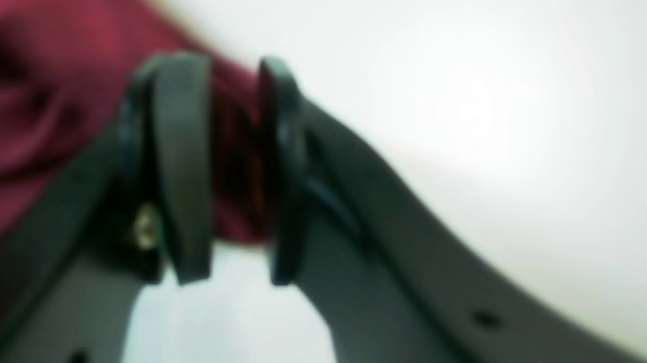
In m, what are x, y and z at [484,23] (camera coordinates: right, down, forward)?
(0.047, -0.048, 0.170)

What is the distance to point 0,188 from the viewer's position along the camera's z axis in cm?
13.0

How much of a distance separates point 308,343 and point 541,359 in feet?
0.390

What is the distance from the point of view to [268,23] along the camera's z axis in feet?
0.509

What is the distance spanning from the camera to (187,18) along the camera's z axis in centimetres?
15.0

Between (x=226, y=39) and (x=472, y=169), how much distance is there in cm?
8.4

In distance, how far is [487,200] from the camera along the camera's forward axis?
176 mm

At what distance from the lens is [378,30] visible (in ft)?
0.534

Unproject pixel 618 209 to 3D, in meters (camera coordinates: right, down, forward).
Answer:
(0.090, 0.008, 0.186)

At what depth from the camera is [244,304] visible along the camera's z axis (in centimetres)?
16.3

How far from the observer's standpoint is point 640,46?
182 mm

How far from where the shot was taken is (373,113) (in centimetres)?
16.5

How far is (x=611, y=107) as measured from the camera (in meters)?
0.182

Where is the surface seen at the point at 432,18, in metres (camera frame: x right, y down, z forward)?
(0.032, -0.049, 0.166)

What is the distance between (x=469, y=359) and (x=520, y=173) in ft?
0.429
